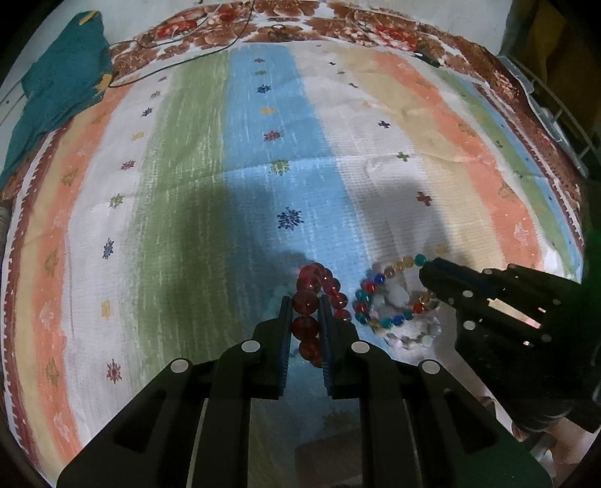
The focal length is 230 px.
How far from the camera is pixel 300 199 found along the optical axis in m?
0.210

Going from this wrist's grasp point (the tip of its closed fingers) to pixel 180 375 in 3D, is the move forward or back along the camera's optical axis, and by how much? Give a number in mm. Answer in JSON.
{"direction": "back", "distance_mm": 71}

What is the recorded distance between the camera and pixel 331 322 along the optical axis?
0.310 ft

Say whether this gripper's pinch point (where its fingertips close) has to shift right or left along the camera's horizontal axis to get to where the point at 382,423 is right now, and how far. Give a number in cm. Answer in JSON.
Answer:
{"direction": "right", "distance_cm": 2.0}

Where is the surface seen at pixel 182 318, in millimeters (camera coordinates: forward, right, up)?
(159, -97, -56)

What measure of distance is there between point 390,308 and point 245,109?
0.945 ft

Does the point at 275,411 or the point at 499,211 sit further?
the point at 499,211

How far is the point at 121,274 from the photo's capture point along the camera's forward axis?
0.534 feet

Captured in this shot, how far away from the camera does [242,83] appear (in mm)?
285

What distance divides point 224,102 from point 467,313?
0.356 m

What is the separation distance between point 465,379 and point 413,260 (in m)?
0.132

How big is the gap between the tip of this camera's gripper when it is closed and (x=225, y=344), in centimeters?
7.5

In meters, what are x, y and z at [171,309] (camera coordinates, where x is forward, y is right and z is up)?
(0.160, -0.108, -0.050)

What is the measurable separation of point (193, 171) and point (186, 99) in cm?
16.7

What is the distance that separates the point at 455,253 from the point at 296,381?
0.194 meters

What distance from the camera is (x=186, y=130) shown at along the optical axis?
23.9 cm

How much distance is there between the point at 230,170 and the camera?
218 mm

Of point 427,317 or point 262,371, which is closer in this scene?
point 262,371

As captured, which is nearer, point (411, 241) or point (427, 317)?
point (427, 317)

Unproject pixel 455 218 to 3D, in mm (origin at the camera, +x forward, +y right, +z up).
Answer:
(218, 169, 33)

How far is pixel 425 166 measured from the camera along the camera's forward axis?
240 mm

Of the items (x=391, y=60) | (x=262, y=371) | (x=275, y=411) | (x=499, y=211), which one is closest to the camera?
(x=262, y=371)

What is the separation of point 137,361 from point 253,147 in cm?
24.0

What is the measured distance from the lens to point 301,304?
0.115 m

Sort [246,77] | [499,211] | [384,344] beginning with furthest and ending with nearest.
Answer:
[246,77] > [499,211] > [384,344]

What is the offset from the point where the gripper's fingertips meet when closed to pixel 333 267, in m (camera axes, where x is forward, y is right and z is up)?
(0.059, 0.024, 0.019)

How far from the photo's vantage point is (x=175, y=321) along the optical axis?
157 millimetres
